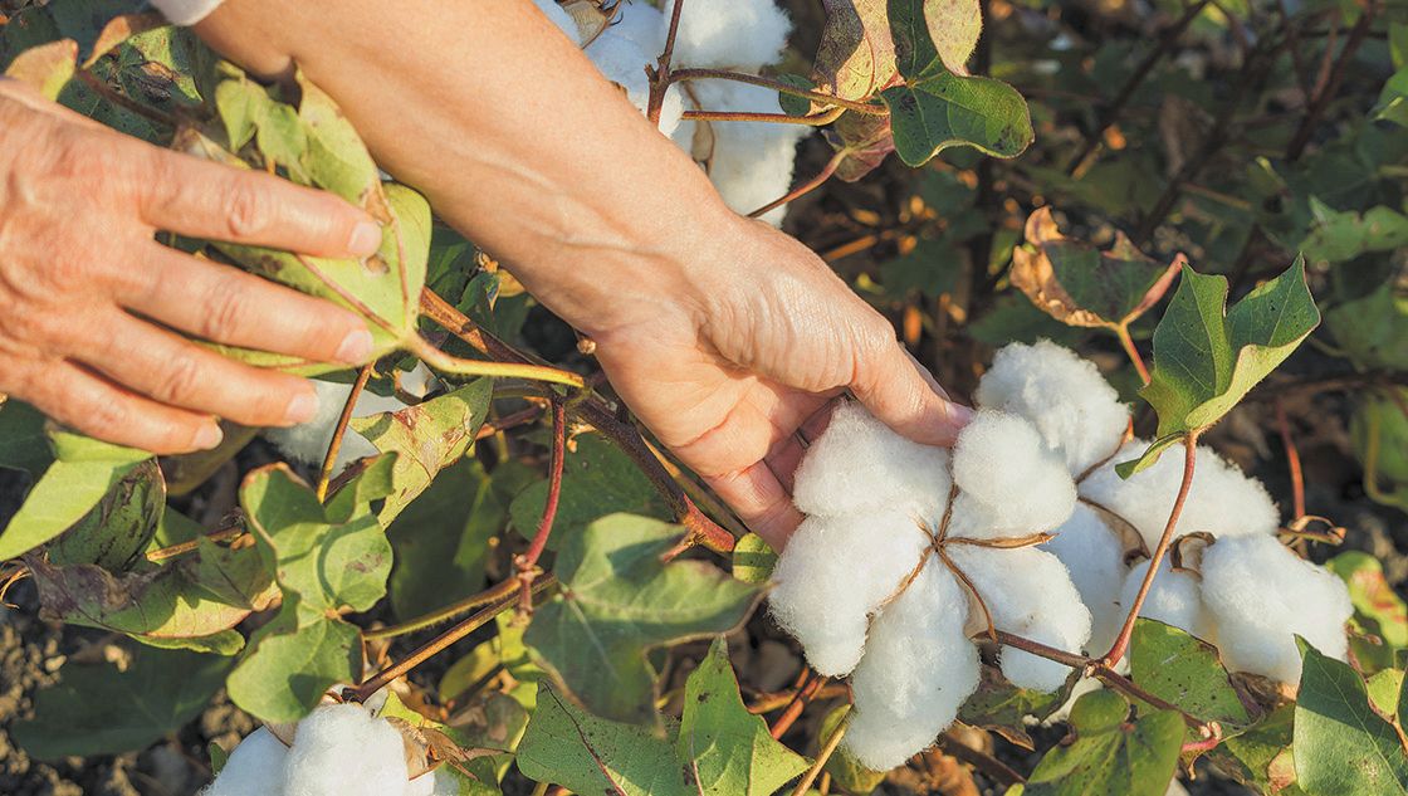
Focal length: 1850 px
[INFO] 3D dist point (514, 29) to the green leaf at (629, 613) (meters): 0.161
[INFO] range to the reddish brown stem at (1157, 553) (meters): 0.552
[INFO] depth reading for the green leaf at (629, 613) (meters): 0.483
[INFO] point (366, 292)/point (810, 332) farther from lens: point (810, 332)
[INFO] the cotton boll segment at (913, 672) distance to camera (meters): 0.562
